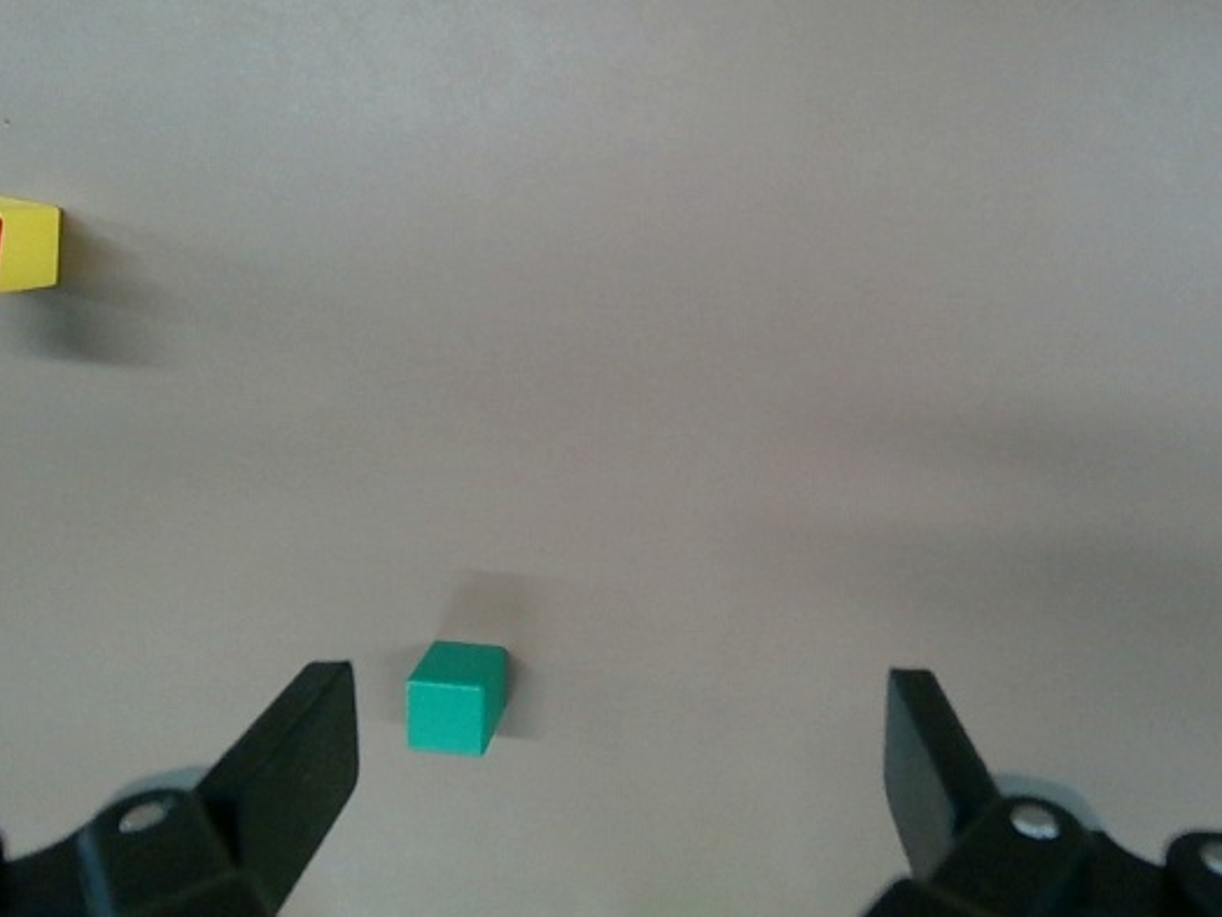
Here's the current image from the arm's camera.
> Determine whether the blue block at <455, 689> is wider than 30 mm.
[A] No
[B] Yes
B
